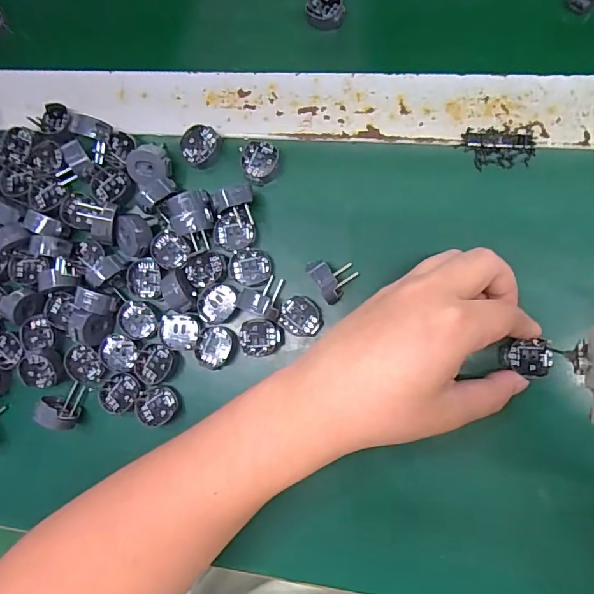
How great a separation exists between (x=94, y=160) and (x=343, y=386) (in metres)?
0.239

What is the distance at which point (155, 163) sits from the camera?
1.016 ft

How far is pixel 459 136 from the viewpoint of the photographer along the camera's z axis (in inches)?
11.84

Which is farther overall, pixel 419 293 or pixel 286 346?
pixel 286 346

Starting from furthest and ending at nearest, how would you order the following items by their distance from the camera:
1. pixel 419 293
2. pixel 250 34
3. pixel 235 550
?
pixel 250 34 → pixel 235 550 → pixel 419 293

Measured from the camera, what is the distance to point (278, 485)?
9.31 inches

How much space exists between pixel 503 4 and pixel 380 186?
6.62 inches

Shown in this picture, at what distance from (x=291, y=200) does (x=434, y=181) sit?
0.098 meters

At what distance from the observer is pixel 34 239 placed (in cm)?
31.6

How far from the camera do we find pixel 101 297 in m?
0.310

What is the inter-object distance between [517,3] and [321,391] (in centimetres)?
31.4

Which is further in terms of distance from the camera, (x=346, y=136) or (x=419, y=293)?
(x=346, y=136)

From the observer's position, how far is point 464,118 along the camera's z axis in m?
0.302

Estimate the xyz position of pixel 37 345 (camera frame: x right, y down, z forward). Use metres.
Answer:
(-0.187, 0.035, 0.324)

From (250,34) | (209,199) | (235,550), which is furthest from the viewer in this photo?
(250,34)

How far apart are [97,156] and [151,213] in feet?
0.190

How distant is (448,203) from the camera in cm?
30.3

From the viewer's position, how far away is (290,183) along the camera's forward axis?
31.5 centimetres

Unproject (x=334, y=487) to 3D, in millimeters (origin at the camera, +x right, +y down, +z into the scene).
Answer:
(23, 118, 278)

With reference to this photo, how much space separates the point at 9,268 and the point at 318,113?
0.250 meters

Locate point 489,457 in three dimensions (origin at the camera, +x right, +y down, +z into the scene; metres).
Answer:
(0.121, 0.102, 0.285)

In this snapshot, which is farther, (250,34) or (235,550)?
(250,34)

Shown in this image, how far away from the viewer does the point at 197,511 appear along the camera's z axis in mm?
237
